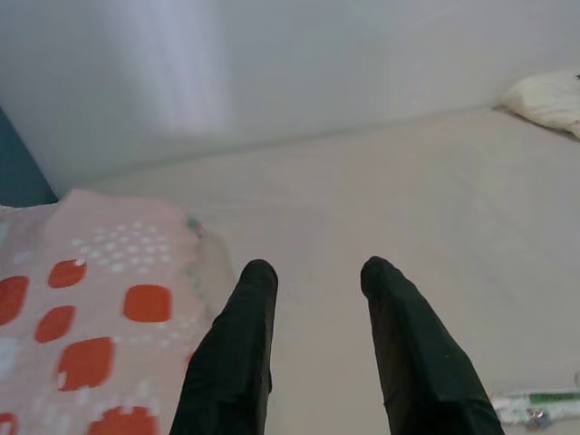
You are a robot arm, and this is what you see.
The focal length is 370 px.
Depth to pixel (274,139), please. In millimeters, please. 979 millimeters
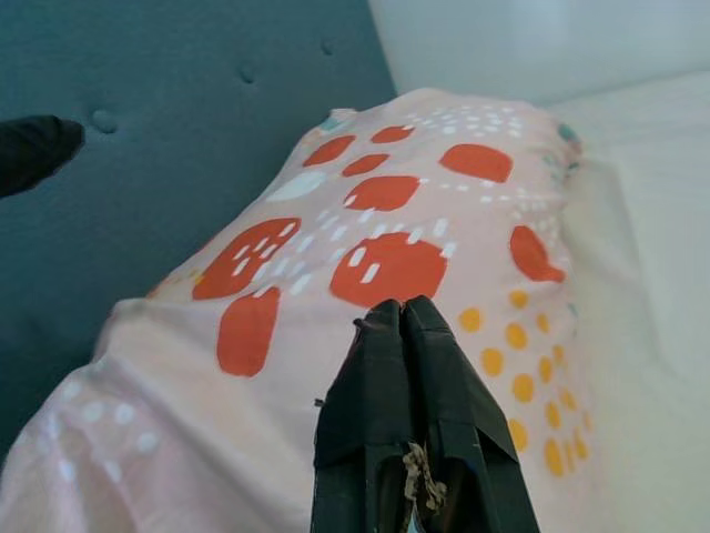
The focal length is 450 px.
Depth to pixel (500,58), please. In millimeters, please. 838 millimeters
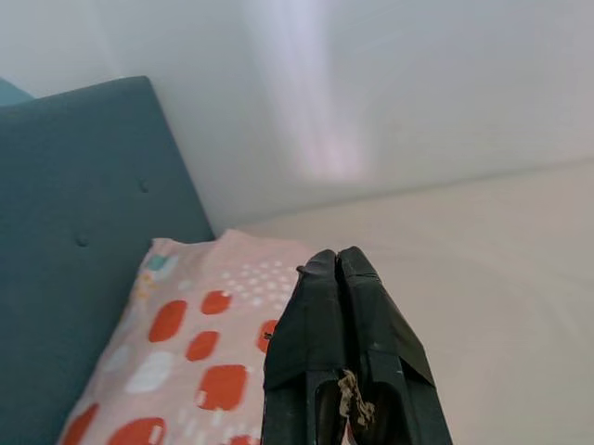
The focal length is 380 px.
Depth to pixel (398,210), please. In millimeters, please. 883 millimeters
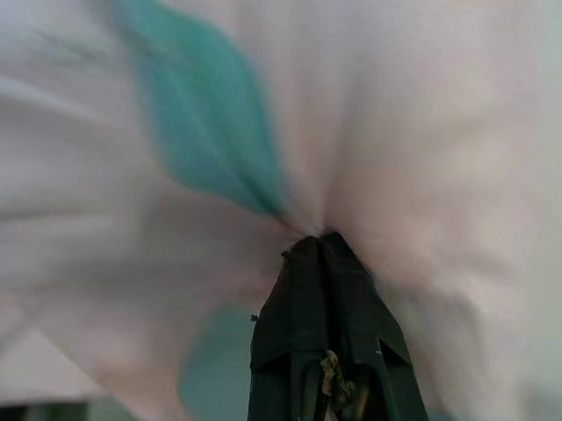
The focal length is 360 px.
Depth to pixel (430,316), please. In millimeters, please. 84 millimeters
